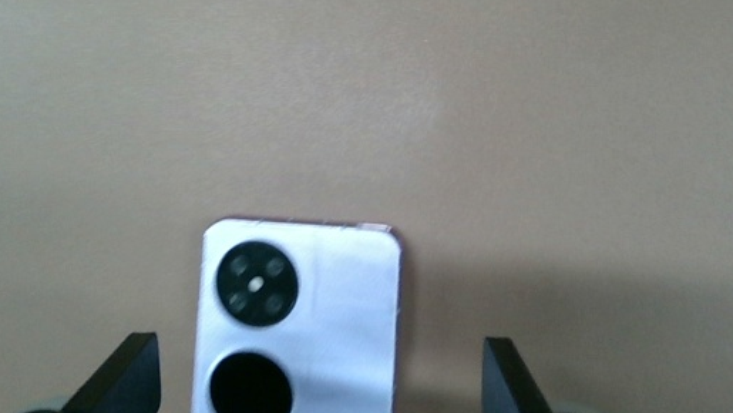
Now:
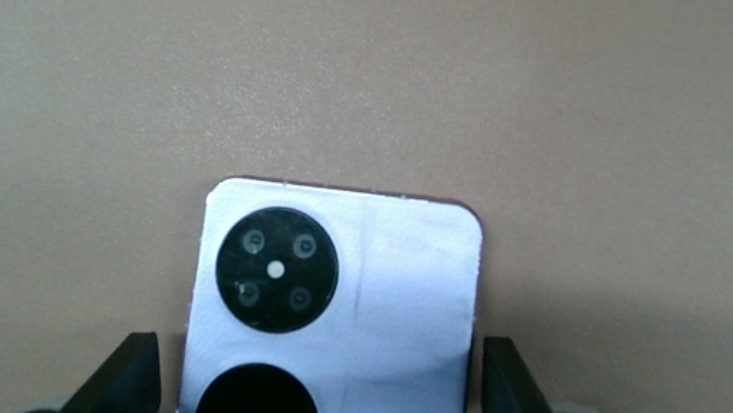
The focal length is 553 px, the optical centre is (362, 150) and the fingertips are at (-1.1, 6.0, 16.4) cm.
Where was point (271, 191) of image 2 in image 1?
[250, 228]
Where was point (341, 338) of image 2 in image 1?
[304, 330]
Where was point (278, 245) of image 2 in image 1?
[257, 267]
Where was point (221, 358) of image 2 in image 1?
[222, 347]
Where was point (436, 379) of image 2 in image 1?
[375, 355]
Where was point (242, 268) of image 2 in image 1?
[232, 284]
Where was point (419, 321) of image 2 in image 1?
[357, 315]
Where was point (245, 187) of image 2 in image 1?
[231, 226]
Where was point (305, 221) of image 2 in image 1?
[274, 249]
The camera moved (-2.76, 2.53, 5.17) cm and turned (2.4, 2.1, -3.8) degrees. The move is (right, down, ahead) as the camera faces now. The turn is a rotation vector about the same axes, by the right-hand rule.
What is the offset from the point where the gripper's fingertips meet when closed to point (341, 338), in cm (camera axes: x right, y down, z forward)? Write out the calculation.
In image 1: (304, 330)
Lens distortion: small
Without the rotation = (304, 330) rotated by (-2.4, -2.1, 3.8) degrees = (270, 352)
Shift in x = 270 - 341 = -71 px
Pixels from centre = 270 - 362 = -92 px
Depth = (focal length * move right - pixels from centre * move ahead) / shift = (553 * (-2.76) - (-92) * 5.17) / (-71) = (-1526.28 - (-475.64)) / (-71) = -1050.64 / (-71) = 14.8 cm
Right of the camera = (x - centre x) * depth / focal length = (341 - 362) * 14.8 / 553 = -0.6 cm
Down from the camera = (y - centre y) * depth / focal length = (338 - 150) * 14.8 / 553 = 5.0 cm
From the fingertips = (right, down, depth) - fingertips = (-0.6, 5.0, 14.8) - (-1.1, 6.0, 16.4) = (0.5, -1.0, -1.6) cm
Is that point where the fingertips would close? maybe
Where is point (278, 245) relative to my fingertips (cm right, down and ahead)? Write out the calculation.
In image 1: (257, 267)
Lens distortion: small
Without the rotation = (257, 267) rotated by (-2.4, -2.1, 3.8) degrees = (226, 284)
Shift in x = 226 - 278 = -52 px
Pixels from centre = 226 - 362 = -136 px
Depth = (focal length * move right - pixels from centre * move ahead) / shift = (553 * (-2.76) - (-136) * 5.17) / (-52) = (-1526.28 - (-703.12)) / (-52) = -823.16 / (-52) = 15.8 cm
Right of the camera = (x - centre x) * depth / focal length = (278 - 362) * 15.8 / 553 = -2.4 cm
Down from the camera = (y - centre y) * depth / focal length = (245 - 150) * 15.8 / 553 = 2.7 cm
From the fingertips = (right, down, depth) - fingertips = (-2.4, 2.7, 15.8) - (-1.1, 6.0, 16.4) = (-1.3, -3.3, -0.6) cm
Is that point where the fingertips would close? no
